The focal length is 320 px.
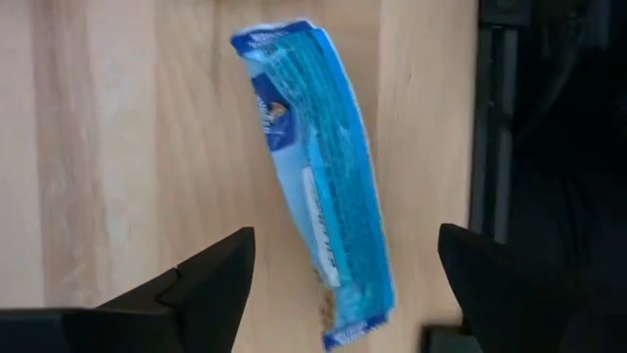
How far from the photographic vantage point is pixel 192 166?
13.2 cm

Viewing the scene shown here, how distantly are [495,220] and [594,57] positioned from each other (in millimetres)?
88

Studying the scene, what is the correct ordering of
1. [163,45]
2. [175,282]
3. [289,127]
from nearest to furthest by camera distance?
[175,282], [289,127], [163,45]

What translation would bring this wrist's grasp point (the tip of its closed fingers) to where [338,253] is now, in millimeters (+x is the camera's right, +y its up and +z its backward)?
(-2, -7, -3)

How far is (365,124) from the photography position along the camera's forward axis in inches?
5.40

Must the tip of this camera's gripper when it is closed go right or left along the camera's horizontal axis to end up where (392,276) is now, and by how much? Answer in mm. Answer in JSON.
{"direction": "right", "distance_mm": 24}

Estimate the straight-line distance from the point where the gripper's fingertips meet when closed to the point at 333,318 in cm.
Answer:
3.4

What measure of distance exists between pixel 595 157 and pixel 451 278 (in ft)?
0.36

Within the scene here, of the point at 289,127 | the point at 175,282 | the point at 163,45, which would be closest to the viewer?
the point at 175,282

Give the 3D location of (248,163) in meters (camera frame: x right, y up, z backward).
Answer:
(-0.029, 0.007, -0.134)

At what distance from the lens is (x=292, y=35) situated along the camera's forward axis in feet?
0.35

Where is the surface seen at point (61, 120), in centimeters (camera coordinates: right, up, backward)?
(-10.3, 2.4, -12.6)

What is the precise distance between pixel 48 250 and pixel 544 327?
0.17m

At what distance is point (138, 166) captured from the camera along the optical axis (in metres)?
0.13

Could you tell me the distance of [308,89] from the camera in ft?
0.35

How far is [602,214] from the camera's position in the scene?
0.493ft

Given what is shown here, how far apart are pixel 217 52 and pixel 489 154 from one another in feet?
0.42

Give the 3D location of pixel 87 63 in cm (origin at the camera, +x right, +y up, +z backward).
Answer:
(-9.2, 4.7, -12.6)

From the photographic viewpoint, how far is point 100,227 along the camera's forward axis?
0.13m

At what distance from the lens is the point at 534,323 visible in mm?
66

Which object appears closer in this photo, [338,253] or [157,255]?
[338,253]

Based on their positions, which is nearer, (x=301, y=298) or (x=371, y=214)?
(x=371, y=214)

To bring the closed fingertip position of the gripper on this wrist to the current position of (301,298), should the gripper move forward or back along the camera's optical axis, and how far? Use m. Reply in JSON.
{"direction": "forward", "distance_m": 0.030}

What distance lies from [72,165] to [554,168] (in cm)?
21.2

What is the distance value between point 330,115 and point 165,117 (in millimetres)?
71

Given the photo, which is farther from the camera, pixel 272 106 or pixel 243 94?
pixel 243 94

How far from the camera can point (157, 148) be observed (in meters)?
0.13
